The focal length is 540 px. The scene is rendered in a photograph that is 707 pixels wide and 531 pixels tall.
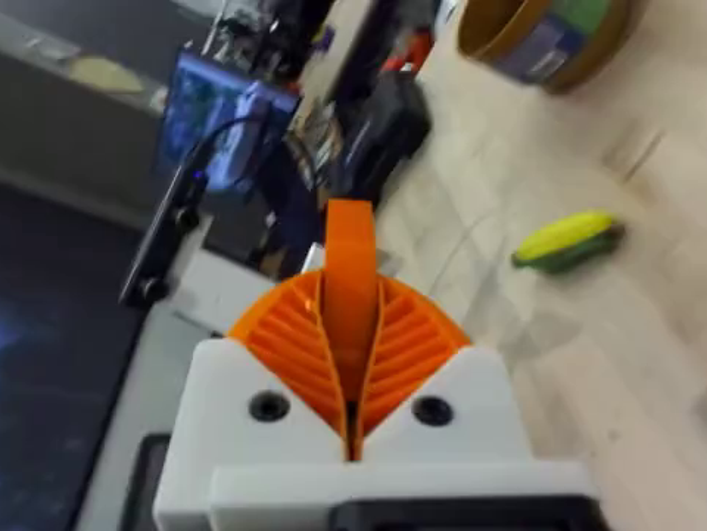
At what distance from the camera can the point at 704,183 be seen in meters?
0.354

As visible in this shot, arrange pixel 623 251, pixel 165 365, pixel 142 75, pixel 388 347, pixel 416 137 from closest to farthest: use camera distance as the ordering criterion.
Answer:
pixel 388 347
pixel 623 251
pixel 416 137
pixel 165 365
pixel 142 75

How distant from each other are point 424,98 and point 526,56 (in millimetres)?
380

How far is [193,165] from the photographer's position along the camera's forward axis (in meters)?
0.432

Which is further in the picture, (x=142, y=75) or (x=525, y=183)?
(x=142, y=75)

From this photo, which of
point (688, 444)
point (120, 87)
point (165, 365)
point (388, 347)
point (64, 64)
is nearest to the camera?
point (388, 347)

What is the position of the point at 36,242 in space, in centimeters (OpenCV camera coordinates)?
(-163.2, -11.8, 271.0)

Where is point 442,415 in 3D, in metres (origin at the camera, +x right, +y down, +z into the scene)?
(0.023, 0.038, 0.140)

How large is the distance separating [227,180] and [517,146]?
4.479 ft

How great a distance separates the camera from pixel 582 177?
461 millimetres

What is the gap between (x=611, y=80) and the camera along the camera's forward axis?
1.545ft

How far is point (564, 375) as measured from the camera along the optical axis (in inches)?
15.94

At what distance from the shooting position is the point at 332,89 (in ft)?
6.643

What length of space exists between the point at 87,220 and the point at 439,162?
9.010 ft

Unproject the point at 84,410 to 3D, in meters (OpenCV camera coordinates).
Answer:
(-1.115, 0.602, 2.203)

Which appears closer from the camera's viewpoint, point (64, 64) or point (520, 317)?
point (520, 317)

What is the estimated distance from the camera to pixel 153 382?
2322mm

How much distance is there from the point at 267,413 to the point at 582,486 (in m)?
0.075

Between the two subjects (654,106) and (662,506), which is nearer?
(662,506)

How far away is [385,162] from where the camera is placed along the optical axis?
0.842 metres

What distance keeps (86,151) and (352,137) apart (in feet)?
8.800

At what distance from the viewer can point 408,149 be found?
2.680 ft

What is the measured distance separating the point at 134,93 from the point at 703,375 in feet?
11.147
